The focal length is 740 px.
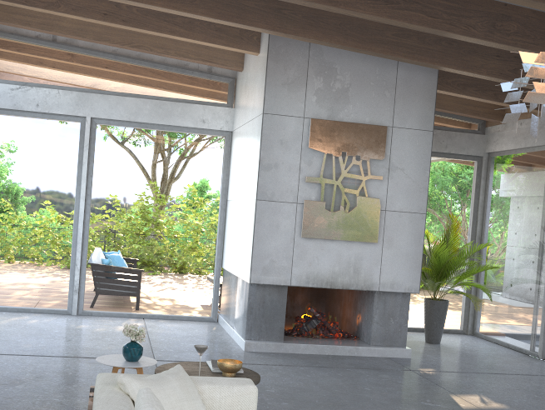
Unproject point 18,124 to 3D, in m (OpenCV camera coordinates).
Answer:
(-3.38, -1.07, 9.79)

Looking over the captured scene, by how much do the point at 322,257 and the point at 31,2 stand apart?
4315mm

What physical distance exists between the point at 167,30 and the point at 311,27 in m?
1.79

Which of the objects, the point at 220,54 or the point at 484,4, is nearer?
the point at 484,4

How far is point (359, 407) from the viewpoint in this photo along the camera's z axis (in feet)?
20.2

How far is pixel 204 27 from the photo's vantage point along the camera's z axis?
8.64 meters

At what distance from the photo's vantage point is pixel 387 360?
27.6 feet

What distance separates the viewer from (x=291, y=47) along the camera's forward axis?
8375 mm

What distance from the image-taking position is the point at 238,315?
893 centimetres

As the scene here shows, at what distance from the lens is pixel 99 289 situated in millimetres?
10017

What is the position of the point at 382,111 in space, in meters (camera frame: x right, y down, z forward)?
(1.27, -1.08, 8.61)

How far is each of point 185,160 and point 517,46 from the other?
4.86m

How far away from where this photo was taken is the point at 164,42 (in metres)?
9.63

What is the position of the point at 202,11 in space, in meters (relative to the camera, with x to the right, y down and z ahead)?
(-0.71, -1.95, 7.55)

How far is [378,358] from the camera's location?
8.49m

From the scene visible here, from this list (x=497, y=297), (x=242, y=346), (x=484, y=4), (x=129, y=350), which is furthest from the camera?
(x=497, y=297)

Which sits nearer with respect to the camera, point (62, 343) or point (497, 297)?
point (62, 343)

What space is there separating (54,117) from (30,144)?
18.9 inches

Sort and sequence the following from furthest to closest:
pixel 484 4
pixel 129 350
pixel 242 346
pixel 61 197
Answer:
pixel 61 197, pixel 242 346, pixel 484 4, pixel 129 350

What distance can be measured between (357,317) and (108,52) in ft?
15.9

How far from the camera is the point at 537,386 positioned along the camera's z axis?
7.66 metres

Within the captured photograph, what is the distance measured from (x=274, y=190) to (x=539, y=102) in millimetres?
5523

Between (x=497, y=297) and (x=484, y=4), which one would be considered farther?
(x=497, y=297)
